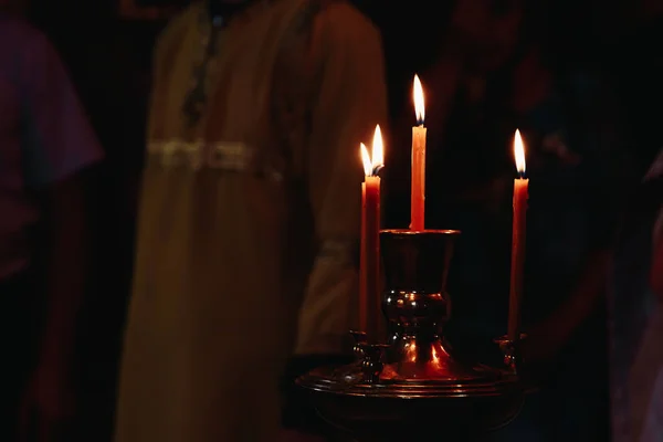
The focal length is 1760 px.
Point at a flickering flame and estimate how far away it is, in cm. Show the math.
Pixel: (375, 155)
Edge pixels: (369, 176), (379, 125)
Span in pixels = √((379 - 369)² + (176 - 125)²) = 52 px
True span ≈ 3.7 cm
Distance from the camera = focal length × true span / span in pixels = 1760 × 3.7 / 52 = 125.2 cm
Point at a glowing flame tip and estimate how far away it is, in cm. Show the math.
Pixel: (419, 101)
Edge pixels: (416, 75), (421, 125)
Span in pixels = √((421 - 416)² + (125 - 75)²) = 50 px
True span ≈ 3.8 cm
Distance from the camera = focal length × true span / span in pixels = 1760 × 3.8 / 50 = 133.8 cm
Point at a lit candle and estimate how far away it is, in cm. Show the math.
Pixel: (370, 238)
Edge pixels: (370, 337), (377, 127)
Span in pixels = √((377 - 370)² + (337 - 127)²) = 210 px
True span ≈ 14.3 cm
Distance from the camera = focal length × true span / span in pixels = 1760 × 14.3 / 210 = 119.8 cm
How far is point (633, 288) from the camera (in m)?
1.936
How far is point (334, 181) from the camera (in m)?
1.930
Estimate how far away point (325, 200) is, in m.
1.938
